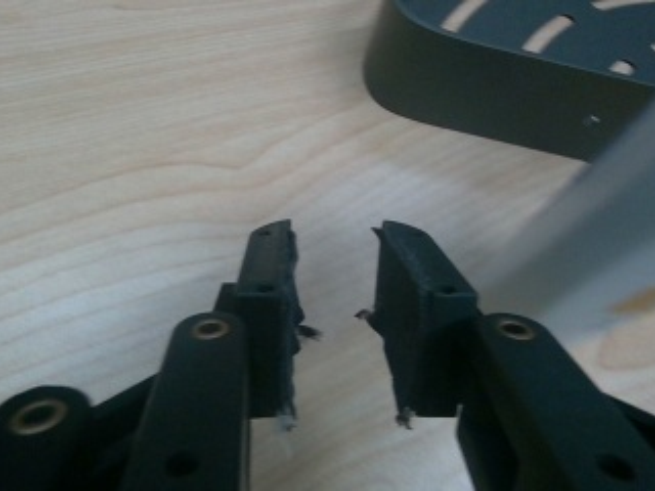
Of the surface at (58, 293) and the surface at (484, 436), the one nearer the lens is the surface at (484, 436).
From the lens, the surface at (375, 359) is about 14.1 centimetres away.
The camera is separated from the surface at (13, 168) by 15.2 centimetres.
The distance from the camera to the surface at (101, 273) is 13.9 centimetres.
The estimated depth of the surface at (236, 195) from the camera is 16.2 centimetres.
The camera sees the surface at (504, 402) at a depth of 6.3 centimetres.
